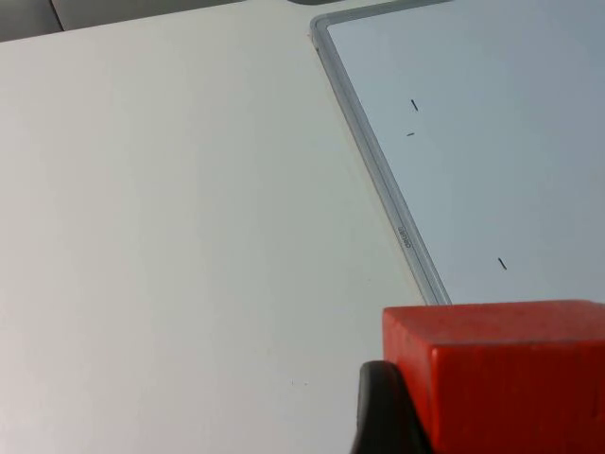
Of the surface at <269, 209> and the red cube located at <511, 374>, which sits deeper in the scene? It would be the surface at <269, 209>.
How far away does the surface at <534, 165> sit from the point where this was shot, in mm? Depth: 531 millimetres.
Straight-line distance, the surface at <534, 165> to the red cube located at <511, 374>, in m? Close to 0.484 metres.
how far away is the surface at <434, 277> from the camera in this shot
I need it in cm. 47.1 centimetres from the camera.
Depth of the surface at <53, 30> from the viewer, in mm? The camera is 689 millimetres from the surface at <53, 30>.
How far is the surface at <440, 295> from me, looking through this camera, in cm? 46.2 centimetres or so.
